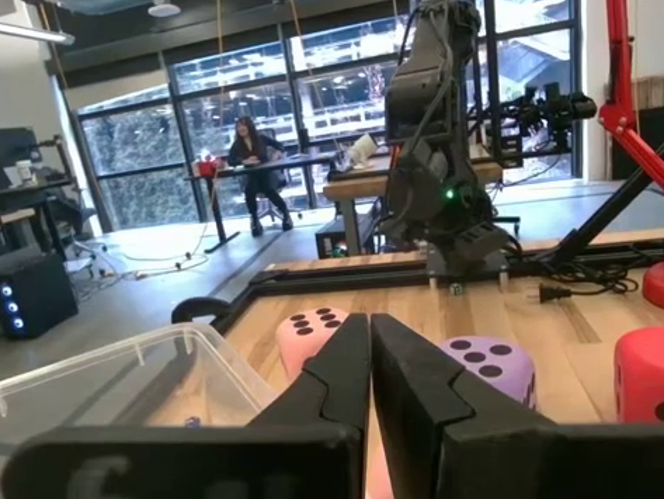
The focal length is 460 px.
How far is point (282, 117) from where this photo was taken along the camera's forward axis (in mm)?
4916

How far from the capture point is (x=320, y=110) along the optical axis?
4.824 meters

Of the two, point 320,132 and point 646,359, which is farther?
point 320,132

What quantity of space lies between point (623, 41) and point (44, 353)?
3372mm

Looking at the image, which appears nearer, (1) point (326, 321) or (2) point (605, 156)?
(1) point (326, 321)

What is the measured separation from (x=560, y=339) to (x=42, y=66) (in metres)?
6.223

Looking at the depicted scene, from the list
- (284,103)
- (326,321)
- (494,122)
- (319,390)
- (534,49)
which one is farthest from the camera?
(284,103)

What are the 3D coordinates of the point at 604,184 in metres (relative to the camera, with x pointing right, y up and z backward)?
(2.476, 0.587, -4.114)

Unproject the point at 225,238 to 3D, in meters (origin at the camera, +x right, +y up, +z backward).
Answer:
(-1.112, 0.116, -4.744)

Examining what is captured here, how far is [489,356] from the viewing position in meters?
0.360

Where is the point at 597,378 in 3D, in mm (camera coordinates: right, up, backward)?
(258, -126, -438)

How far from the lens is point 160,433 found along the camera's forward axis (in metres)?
0.035

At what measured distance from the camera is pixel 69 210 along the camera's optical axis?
447.6cm

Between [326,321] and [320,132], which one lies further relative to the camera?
[320,132]

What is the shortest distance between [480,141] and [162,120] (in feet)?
13.184

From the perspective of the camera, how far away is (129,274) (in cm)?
423.9

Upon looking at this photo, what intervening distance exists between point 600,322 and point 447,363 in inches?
21.73

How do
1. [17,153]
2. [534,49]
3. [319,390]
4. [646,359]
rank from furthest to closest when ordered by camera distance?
[534,49] → [17,153] → [646,359] → [319,390]

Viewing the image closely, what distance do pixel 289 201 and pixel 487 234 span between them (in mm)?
4258

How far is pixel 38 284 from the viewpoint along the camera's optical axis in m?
3.328

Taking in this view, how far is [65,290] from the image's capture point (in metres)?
3.496

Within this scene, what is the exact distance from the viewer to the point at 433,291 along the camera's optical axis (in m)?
0.709

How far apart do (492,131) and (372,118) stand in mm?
2656
